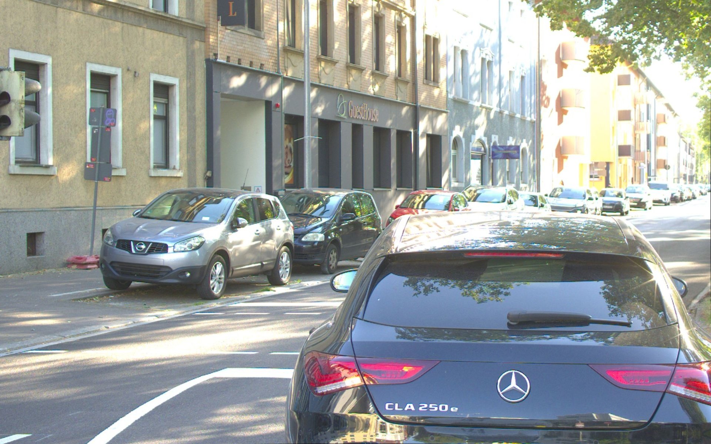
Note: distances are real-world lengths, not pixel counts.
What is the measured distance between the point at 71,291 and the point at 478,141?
3507cm

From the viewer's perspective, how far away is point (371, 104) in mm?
38911

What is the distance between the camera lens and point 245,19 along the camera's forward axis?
95.0 feet

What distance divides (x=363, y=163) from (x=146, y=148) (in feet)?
46.6

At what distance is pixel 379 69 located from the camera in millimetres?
39951

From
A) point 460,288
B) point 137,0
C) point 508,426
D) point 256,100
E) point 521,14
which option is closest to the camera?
point 508,426

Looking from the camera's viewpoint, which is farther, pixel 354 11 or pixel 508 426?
pixel 354 11

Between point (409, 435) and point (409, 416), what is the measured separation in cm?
6

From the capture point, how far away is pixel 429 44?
4513 centimetres

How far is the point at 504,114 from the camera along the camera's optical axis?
187 feet

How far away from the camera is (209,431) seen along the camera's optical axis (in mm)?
8255

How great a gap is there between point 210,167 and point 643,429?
2472cm

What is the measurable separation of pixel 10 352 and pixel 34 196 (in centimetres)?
924

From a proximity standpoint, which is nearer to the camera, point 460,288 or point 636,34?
point 460,288

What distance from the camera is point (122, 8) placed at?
24.9 meters

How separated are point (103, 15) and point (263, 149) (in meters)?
8.64

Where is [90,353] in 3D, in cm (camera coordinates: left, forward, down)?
(265, 1282, 137)

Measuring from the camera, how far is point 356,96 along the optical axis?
37530mm

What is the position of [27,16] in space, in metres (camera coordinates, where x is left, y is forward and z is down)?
(5.62, 21.89, -3.45)

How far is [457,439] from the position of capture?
432 cm

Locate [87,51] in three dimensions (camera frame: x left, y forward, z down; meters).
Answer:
(4.95, 23.68, -3.07)

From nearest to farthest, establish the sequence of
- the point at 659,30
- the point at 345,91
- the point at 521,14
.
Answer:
1. the point at 345,91
2. the point at 659,30
3. the point at 521,14

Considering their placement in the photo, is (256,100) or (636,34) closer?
(256,100)
